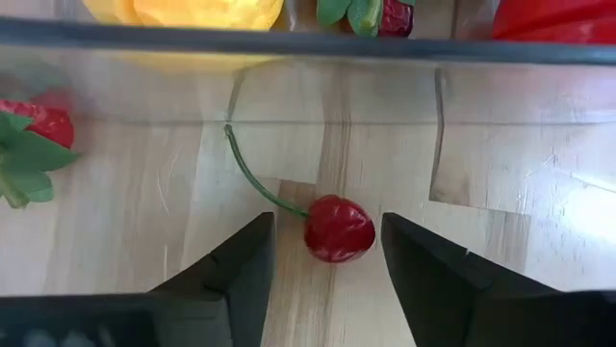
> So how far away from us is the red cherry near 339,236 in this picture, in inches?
4.1 in
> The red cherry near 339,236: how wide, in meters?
0.023 m
